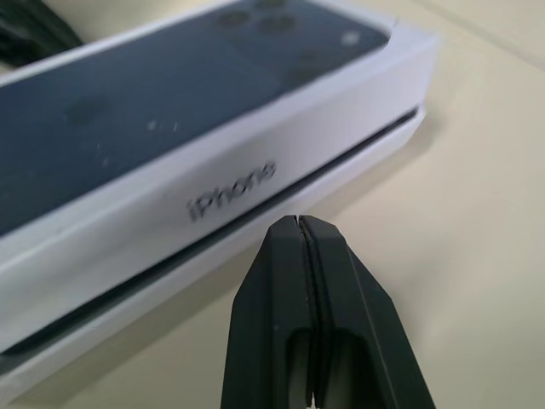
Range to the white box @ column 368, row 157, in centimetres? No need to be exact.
about 14 centimetres
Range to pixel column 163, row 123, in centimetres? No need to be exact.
about 10 centimetres
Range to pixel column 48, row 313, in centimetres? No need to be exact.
about 9 centimetres
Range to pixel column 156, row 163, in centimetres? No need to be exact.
about 9 centimetres
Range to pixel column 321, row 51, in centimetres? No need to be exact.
about 12 centimetres
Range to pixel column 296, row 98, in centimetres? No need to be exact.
about 10 centimetres
